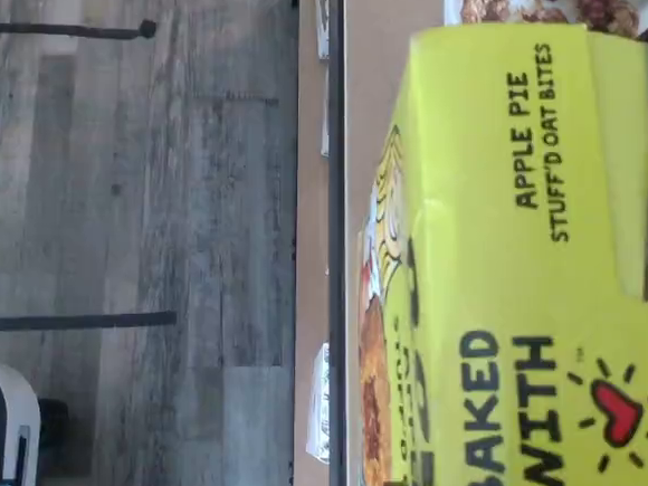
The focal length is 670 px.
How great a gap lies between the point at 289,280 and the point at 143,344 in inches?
9.00

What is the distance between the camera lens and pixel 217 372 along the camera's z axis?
0.970 metres

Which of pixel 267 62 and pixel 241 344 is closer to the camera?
pixel 241 344

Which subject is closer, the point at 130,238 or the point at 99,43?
the point at 130,238

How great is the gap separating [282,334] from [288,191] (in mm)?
225

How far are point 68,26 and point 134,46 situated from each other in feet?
0.360

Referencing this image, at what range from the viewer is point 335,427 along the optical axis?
0.936 feet

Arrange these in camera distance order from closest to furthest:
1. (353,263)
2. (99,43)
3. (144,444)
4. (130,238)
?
(353,263)
(144,444)
(130,238)
(99,43)

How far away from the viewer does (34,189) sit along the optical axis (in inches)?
40.36

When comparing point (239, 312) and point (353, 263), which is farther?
point (239, 312)

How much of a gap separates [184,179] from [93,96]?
198 millimetres

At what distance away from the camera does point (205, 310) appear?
0.993m

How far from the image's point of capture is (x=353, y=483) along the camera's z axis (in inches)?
10.18

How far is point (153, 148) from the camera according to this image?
1057 millimetres

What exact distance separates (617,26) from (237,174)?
866 millimetres

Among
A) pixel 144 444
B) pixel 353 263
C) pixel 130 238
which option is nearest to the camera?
pixel 353 263

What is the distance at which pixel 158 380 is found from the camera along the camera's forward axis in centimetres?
96.0

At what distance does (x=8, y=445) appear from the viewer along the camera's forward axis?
624 millimetres

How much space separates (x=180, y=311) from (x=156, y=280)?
0.188ft

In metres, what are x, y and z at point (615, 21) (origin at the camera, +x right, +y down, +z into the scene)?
(0.096, -0.073, 0.222)

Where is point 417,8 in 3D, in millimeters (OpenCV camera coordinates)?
(43, -108, 313)

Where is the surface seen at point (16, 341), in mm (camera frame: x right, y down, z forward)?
(-431, 138, 962)

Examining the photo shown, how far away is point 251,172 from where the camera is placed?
1.059 meters
